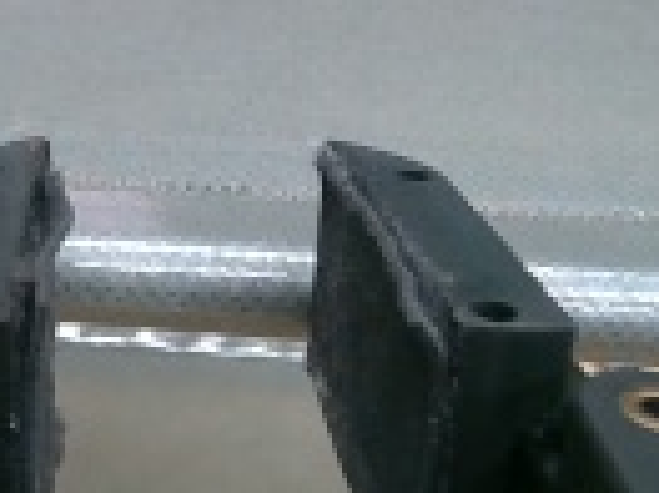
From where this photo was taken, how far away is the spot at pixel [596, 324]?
about 0.120 m
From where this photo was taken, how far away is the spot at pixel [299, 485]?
about 0.372 m
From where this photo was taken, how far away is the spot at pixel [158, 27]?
about 0.207 m
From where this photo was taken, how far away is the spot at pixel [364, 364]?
about 0.095 m
